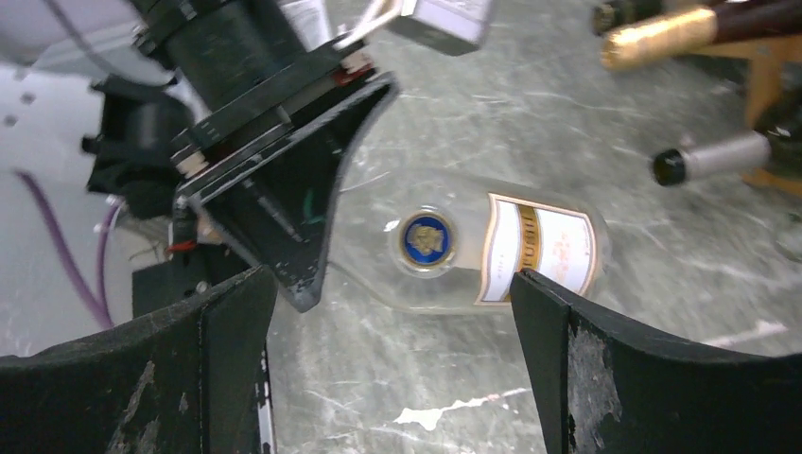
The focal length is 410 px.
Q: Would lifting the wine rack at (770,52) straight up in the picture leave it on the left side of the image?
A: No
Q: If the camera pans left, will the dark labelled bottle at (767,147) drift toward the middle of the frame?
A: No
